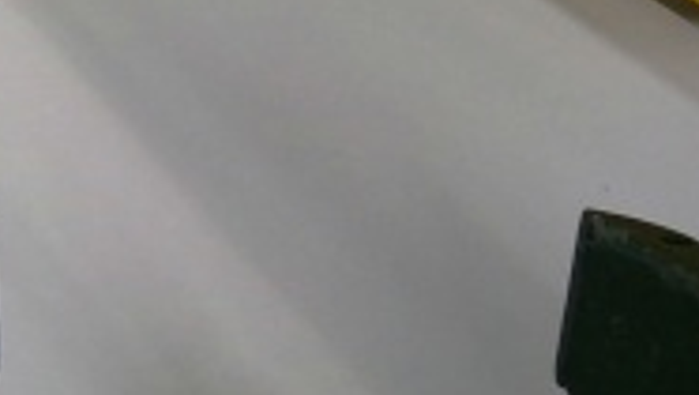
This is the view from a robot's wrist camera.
- point (528, 257) compared to point (505, 62), nearer: point (528, 257)
- depth reading for point (325, 88) (metres): 0.197
- point (336, 13)–point (257, 31) distance (metres): 0.021
- point (336, 13) compared to point (249, 321), nearer: point (249, 321)
